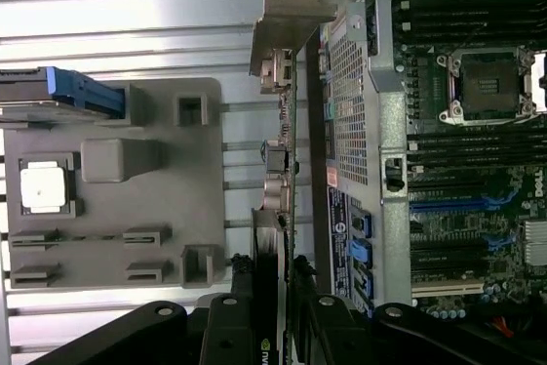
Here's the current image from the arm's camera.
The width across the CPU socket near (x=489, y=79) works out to 8.3 cm.
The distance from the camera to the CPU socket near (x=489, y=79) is 37.6 cm.
